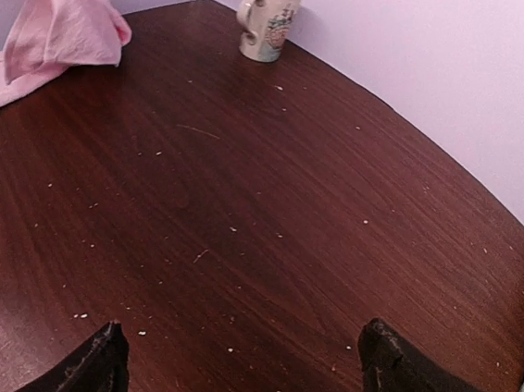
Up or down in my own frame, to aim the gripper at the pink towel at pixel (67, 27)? up
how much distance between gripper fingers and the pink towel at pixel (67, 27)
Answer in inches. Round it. 14 in
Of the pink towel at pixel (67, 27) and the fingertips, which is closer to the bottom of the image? the fingertips
